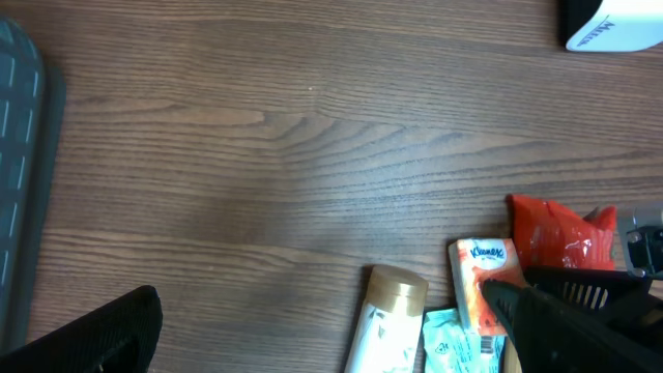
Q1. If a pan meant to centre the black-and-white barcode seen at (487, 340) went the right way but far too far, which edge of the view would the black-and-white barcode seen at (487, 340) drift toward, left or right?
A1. Left

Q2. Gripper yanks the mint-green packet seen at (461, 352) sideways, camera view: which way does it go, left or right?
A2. Left

